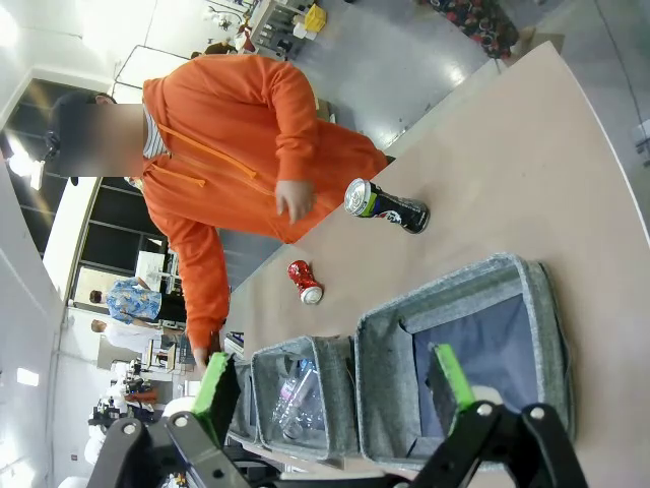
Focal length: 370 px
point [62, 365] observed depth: 4.6 m.
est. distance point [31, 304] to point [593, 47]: 6.0 m.
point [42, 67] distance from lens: 4.1 m.
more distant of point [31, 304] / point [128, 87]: Point [128, 87].
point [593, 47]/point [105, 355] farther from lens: Point [105, 355].
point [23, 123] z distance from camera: 4.1 m.
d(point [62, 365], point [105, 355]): 0.8 m.
